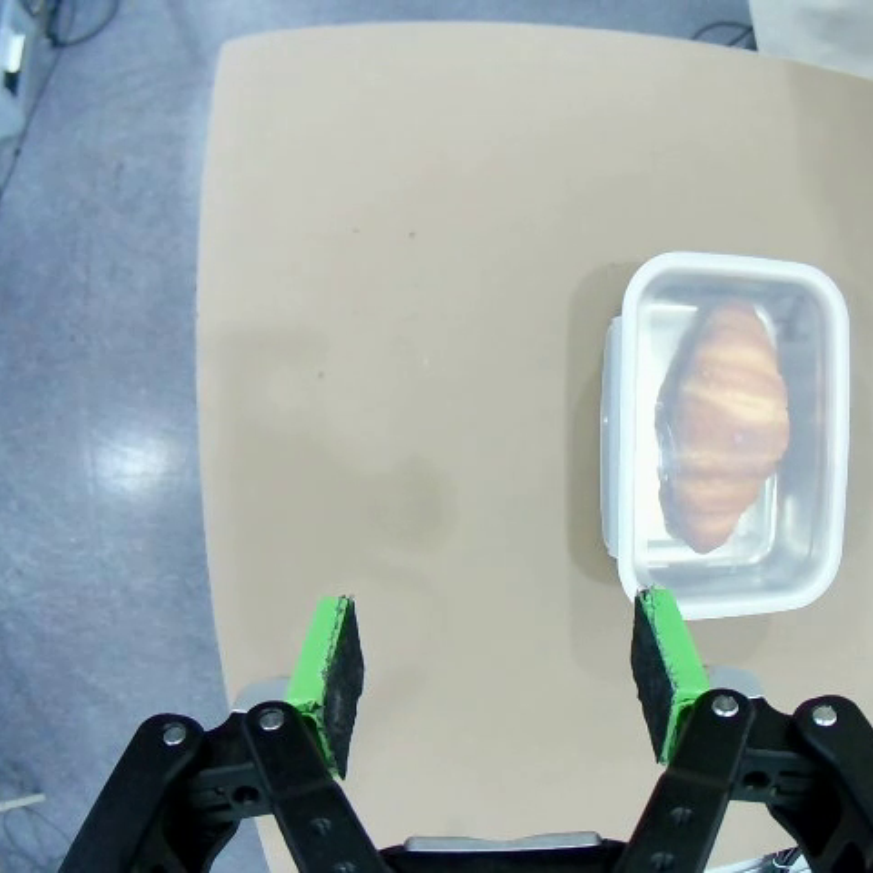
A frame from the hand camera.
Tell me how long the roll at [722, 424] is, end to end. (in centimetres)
Around 13.6 centimetres
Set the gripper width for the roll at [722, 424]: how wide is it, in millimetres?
Around 79 millimetres
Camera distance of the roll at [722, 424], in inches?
Around 15.1 inches
